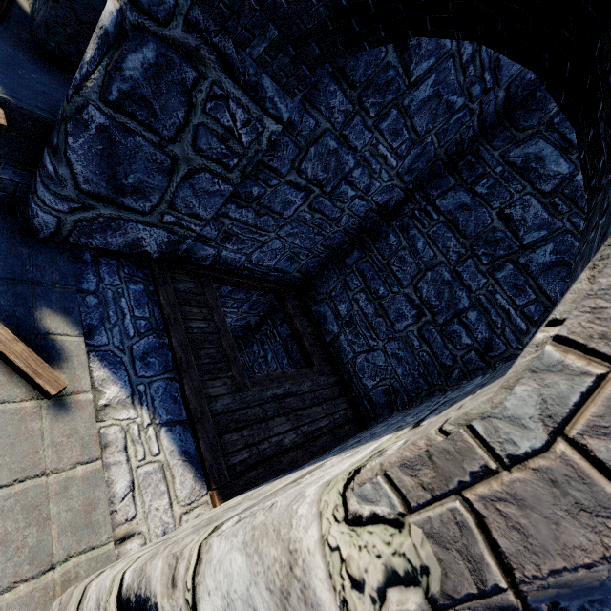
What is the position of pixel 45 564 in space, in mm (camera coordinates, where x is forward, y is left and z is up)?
(1800, 1533, -1527)

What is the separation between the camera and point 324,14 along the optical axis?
83.7 inches

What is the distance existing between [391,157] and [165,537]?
464 centimetres

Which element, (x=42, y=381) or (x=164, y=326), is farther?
(x=164, y=326)

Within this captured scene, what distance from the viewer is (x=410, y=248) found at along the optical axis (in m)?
5.02

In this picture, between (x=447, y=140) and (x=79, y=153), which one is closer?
(x=79, y=153)

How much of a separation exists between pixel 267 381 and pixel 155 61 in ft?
11.1

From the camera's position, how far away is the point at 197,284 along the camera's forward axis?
13.7 ft

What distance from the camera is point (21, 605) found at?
1659 millimetres

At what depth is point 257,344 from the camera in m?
6.90

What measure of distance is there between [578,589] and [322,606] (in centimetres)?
53

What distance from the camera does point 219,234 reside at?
4062 mm

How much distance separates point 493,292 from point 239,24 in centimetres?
415

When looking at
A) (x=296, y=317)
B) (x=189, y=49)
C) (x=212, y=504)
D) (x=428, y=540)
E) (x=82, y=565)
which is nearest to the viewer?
(x=428, y=540)

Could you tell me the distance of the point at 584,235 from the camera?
1.32 metres

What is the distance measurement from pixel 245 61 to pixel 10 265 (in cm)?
257

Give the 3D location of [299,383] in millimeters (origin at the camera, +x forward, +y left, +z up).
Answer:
(4555, 93, -1160)

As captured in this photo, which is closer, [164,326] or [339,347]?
[164,326]

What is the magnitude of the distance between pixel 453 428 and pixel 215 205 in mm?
3394

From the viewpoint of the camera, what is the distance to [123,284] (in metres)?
3.38

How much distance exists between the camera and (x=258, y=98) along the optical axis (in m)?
2.64

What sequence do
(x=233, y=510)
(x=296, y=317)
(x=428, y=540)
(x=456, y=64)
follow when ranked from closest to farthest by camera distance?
(x=428, y=540) → (x=233, y=510) → (x=456, y=64) → (x=296, y=317)

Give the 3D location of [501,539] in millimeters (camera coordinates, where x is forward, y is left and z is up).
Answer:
(580, -373, -445)
